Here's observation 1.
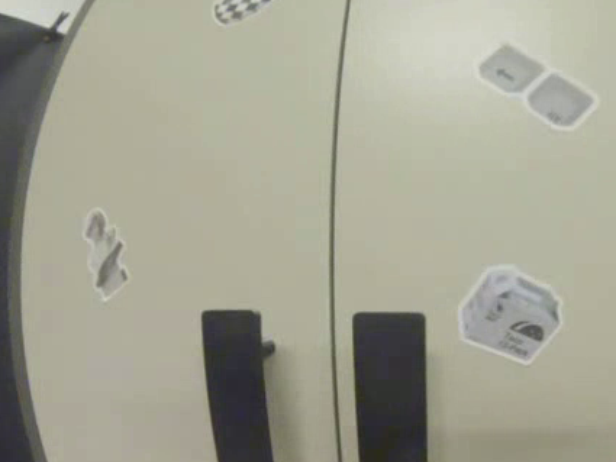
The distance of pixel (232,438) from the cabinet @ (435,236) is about 5.8 inches.
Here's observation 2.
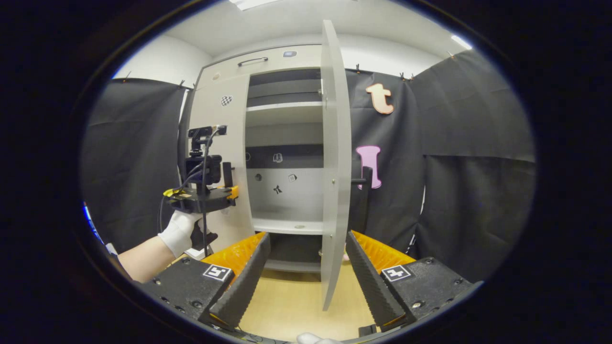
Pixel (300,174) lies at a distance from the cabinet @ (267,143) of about 9.3 inches.
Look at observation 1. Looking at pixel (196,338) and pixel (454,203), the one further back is pixel (196,338).
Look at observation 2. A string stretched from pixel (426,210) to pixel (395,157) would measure 18.2 inches.
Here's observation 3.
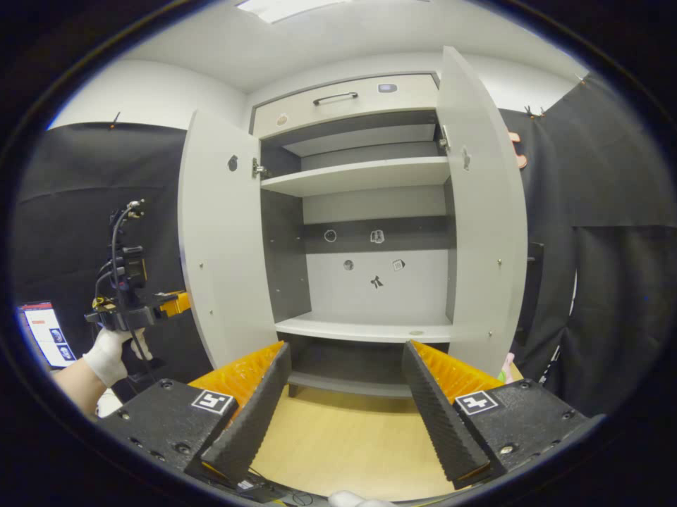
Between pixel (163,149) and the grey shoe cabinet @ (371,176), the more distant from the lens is pixel (163,149).
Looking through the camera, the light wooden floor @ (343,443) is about 17.4 inches away.
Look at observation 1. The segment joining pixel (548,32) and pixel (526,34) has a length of 0.5 inches.
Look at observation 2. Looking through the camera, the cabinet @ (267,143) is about 29.1 inches away.
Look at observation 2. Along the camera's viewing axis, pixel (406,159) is 30.1 inches out.
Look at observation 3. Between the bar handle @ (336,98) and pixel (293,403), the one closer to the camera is the bar handle @ (336,98).
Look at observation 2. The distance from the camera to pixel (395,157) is 30.5 inches.
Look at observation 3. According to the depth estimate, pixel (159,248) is 35.6 inches from the camera.
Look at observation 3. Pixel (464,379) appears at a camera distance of 3.3 inches.
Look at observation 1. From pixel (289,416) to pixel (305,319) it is 2.4 inches.
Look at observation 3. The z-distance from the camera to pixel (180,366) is 34.9 inches.
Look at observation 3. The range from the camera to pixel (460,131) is 10.4 inches.
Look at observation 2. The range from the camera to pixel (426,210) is 30.8 inches.
